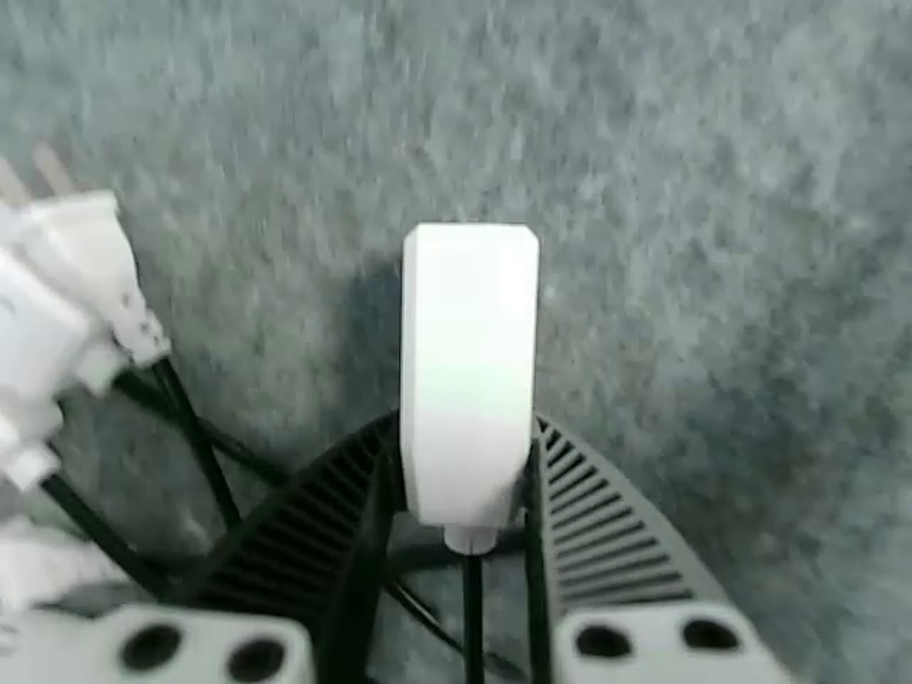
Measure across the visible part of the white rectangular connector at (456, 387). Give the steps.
Real size ≈ 2.2 cm
Endpoints: (403, 386), (532, 389)
Size in the image = √((532 - 403)² + (389 - 386)²) = 129 px
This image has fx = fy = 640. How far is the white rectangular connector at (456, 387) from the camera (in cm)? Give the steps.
Distance = focal length · real size / size in the image = 640 · 2.2 / 129 = 10.9 cm
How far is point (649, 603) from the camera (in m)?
0.077
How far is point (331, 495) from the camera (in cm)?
10.4
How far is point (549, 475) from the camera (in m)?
0.105
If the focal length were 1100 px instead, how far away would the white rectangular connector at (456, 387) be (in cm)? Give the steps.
Distance = focal length · real size / size in the image = 1100 · 2.2 / 129 = 18.8 cm
